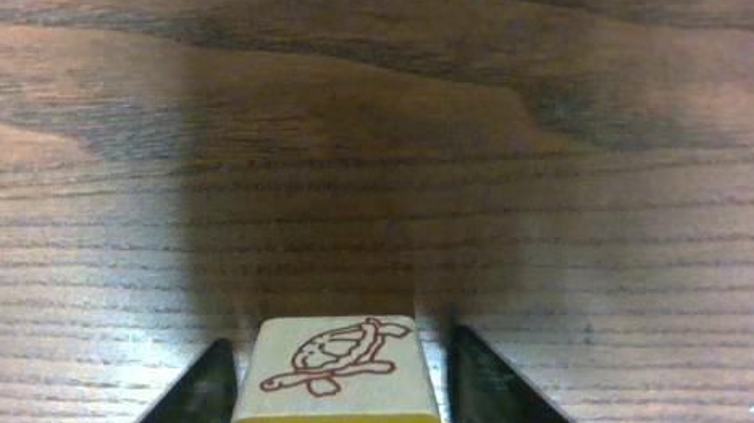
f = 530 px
Prompt: What tool-frame translation puts the tip on the turtle drawing located at (333, 355)? (Unit: centimeters) Just the number. Positive means right and down and forward.
Response: (0, -1, 0)

Prompt: Current distance from fingertips to the block located at (333, 417)? (Unit: centimeters) Just the number.
Response: 2

